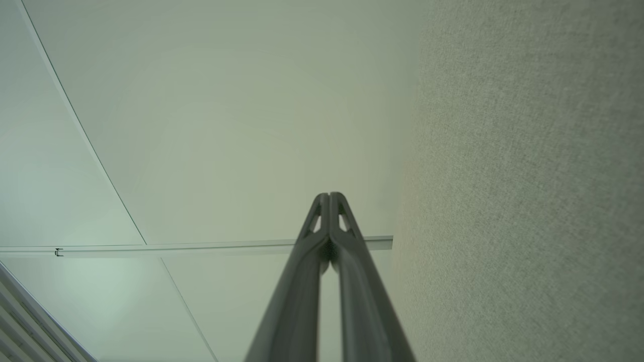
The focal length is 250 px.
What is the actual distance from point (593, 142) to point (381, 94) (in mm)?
414

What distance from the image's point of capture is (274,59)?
0.454 meters

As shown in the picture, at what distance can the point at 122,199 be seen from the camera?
0.614 meters

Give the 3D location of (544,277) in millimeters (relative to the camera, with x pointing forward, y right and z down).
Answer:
(131, 120, 53)

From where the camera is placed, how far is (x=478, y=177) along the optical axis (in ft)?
0.579

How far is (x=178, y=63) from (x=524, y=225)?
1.768 feet

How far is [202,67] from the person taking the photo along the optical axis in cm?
45.2

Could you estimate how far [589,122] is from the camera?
0.103 m

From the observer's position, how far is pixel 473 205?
184 mm

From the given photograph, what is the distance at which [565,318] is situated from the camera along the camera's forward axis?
12.0cm

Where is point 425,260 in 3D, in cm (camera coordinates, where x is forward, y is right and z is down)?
(27.1, 11.3, 8.7)

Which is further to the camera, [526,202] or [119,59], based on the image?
[119,59]

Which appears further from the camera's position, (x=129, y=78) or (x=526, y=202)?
(x=129, y=78)

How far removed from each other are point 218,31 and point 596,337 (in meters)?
0.552

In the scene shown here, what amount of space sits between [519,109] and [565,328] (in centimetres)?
11.7

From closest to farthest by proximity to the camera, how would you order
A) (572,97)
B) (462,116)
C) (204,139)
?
1. (572,97)
2. (462,116)
3. (204,139)

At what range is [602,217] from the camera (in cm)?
10.1
